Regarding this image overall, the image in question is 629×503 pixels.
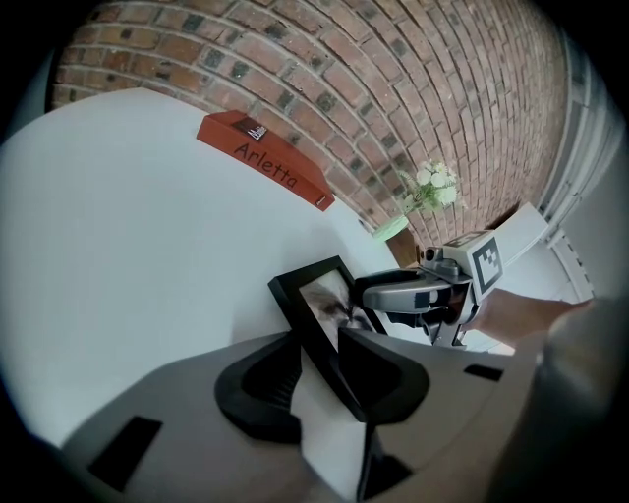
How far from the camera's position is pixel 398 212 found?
44.5 centimetres

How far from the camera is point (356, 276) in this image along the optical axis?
0.799 feet

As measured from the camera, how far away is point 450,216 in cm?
62.0

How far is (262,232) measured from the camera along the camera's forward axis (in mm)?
150

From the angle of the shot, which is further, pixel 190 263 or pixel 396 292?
pixel 396 292

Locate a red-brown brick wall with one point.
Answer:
(393,88)

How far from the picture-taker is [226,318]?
84mm

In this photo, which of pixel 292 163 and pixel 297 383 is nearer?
pixel 297 383

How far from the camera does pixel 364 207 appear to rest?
1.686 feet

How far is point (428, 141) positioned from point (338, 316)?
0.553 metres

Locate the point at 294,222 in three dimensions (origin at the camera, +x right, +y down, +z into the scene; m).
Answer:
(-0.031, -0.042, 0.201)

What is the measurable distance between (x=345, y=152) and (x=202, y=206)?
1.239 feet

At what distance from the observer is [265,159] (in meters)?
0.195

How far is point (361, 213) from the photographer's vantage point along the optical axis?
0.533 m

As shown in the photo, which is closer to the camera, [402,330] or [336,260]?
[336,260]

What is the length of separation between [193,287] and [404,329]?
0.362 metres

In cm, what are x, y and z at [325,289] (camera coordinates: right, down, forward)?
(0.9, 3.7, 15.0)

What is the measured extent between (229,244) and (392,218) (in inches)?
18.89
